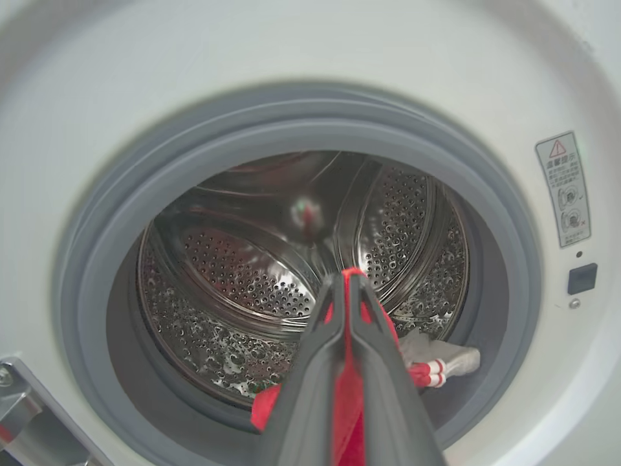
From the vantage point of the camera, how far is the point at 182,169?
15.3 centimetres

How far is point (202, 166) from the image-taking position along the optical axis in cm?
15.4

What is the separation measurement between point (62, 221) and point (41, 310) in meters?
0.057

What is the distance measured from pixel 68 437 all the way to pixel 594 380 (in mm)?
381

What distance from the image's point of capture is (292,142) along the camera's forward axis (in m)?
0.151

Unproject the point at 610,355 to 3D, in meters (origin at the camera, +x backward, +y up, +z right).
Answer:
(-0.208, -0.092, 0.223)

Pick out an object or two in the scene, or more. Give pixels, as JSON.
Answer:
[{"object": "steel drum", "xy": [238, 285]}]

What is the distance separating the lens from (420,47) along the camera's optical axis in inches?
5.38

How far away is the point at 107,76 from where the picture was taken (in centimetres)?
13.7

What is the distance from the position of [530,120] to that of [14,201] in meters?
0.259

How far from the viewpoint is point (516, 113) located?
15.2cm

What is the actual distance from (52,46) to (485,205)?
0.214 meters

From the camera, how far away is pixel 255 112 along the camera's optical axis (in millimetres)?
143

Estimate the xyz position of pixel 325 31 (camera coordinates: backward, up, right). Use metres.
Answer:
(-0.132, 0.085, 0.006)

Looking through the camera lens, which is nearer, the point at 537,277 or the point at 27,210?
the point at 27,210

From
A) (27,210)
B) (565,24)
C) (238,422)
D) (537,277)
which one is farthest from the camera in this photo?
(238,422)

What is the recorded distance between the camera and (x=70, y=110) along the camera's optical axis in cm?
14.2
